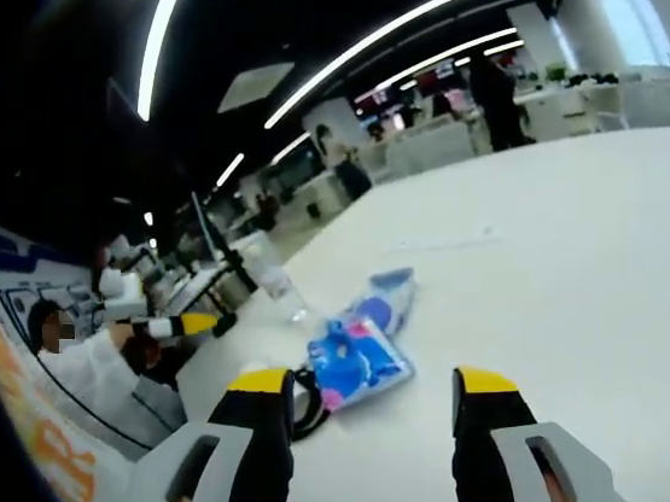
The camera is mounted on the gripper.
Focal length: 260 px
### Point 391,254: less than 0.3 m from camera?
No

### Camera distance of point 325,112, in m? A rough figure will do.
Roughly 4.37 m

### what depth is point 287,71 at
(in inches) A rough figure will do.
Roughly 119 in

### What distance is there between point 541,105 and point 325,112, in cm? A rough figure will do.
Roughly 370 cm

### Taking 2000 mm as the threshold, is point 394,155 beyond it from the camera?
No

